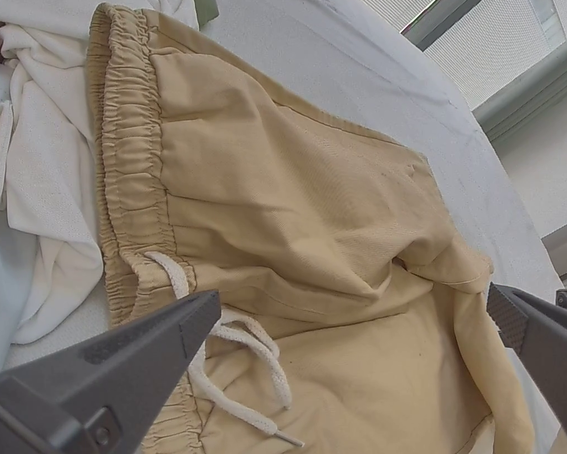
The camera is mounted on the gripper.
Input: Please determine how far apart point [387, 219] and point [486, 323] are. Measure in cm.
Output: 17.7
Input: Roughly how far is point [263, 337] from point [270, 384] in the actual scene, in cm?
Output: 3.0
Input: Please determine how far apart point [458, 376] and point [350, 198] are. Measure in cm.
Output: 24.0
Input: Camera distance of point [350, 198], in cm?
Output: 21.3
Input: Estimate depth: point [458, 376]. Measure in cm.
Output: 27.1
Input: At what distance from the camera does point [120, 40] appear, in cm?
Output: 12.5
Input: How far does the camera sit from point [387, 219], in cm?
Output: 23.3
Input: Depth of point [486, 323] from the viewer, in cm?
Output: 26.7
